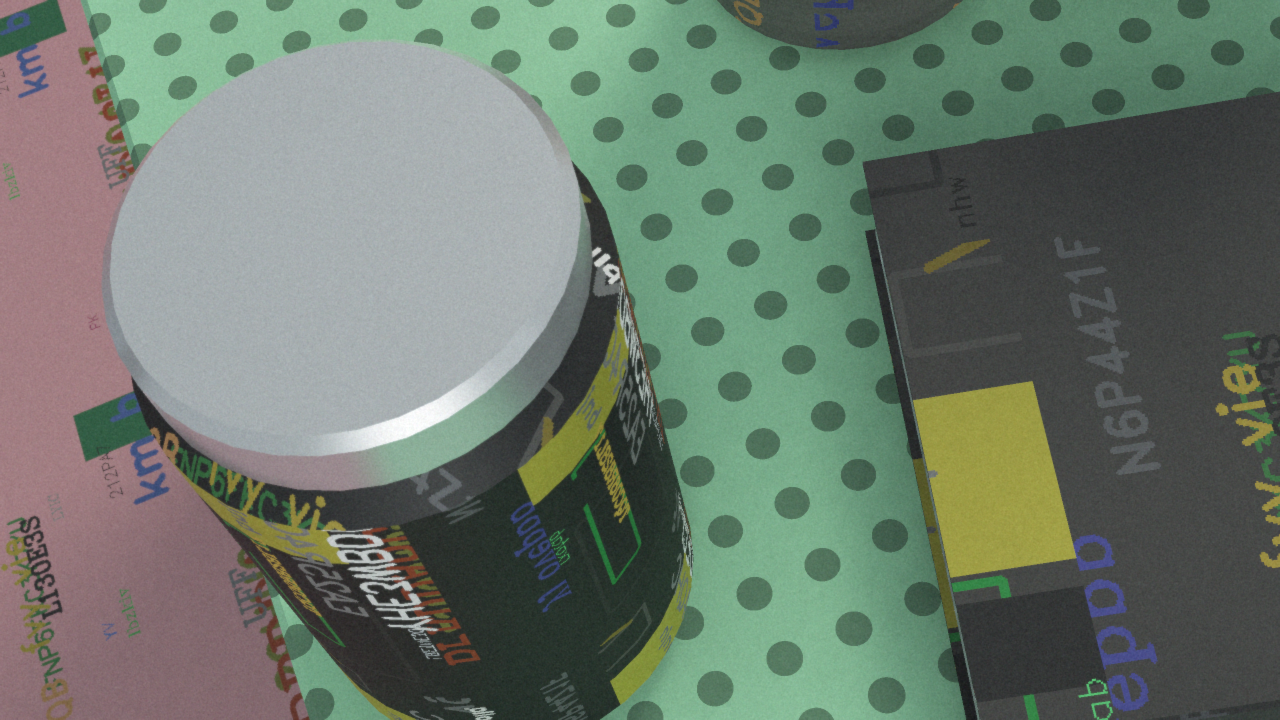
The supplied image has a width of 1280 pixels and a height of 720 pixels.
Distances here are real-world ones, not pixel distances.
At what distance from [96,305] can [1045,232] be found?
3.491ft

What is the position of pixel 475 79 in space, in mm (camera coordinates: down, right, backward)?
(-40, -24, -267)

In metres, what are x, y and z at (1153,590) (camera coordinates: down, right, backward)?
(0.041, 0.090, -0.326)

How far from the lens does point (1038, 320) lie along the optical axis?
35.4 centimetres

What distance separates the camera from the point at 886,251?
1.201ft

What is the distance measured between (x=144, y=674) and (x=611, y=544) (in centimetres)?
94.8

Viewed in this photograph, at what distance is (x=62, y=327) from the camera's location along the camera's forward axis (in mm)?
1315

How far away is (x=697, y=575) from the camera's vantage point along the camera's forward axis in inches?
14.48

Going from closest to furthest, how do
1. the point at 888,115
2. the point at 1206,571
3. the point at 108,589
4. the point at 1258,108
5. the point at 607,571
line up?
the point at 607,571 < the point at 1206,571 < the point at 1258,108 < the point at 888,115 < the point at 108,589

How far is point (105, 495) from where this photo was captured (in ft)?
4.086

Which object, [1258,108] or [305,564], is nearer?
[305,564]

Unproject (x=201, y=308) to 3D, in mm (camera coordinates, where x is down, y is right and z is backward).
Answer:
(-7, -60, -254)

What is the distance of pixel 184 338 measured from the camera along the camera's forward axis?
0.252m

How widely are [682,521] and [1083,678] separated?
3.04 inches

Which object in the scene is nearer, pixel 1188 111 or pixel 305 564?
pixel 305 564

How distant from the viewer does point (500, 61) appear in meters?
0.436

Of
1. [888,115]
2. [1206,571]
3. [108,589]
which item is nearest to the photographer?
[1206,571]

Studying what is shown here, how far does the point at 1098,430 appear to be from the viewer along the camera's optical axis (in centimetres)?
34.2

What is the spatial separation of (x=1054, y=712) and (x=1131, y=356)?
7.1 cm

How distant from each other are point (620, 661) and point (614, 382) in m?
0.081

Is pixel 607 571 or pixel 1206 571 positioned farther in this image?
pixel 1206 571

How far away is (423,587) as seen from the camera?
27.7 centimetres

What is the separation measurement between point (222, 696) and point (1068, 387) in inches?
35.88
